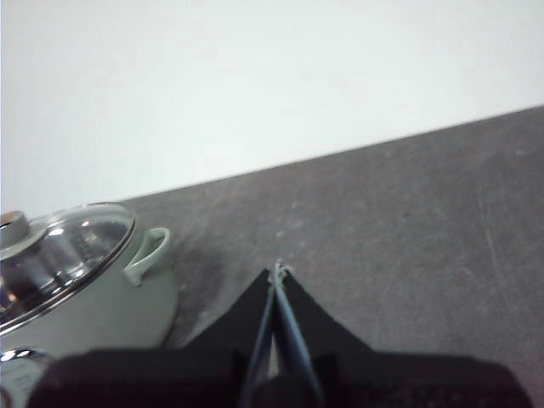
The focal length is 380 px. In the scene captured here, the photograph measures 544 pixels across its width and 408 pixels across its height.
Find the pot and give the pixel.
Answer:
[76,280]

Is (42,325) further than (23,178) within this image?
No

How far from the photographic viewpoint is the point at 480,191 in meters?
0.533

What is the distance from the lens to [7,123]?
85.9cm

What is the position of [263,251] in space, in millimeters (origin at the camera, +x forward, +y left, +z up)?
(560, 22, -71)

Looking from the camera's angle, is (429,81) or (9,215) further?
(429,81)

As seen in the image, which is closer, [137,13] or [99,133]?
[137,13]

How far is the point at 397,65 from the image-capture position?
0.706 m

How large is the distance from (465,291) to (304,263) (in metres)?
0.194

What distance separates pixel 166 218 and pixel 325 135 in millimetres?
363

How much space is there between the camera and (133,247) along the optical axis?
406mm

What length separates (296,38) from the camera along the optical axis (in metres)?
0.705

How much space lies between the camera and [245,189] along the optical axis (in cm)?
76.4

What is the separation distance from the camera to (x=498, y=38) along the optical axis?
66.1 cm

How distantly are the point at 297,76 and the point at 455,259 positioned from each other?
18.22 inches

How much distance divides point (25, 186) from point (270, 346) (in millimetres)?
1027

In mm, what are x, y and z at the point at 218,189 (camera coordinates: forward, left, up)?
(807, 126, 29)

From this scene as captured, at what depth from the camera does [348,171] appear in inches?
27.77
